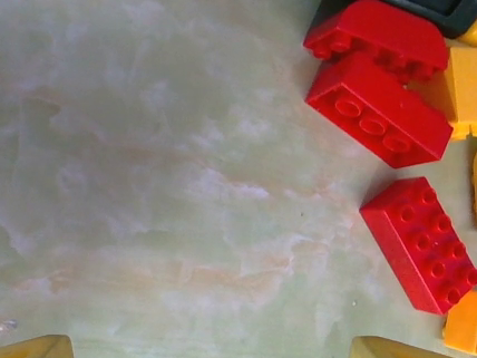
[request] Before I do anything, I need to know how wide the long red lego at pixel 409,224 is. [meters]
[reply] 0.034 meters.
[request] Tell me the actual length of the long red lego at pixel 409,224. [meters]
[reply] 0.066 meters.
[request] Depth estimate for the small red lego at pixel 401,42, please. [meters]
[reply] 0.203 meters.
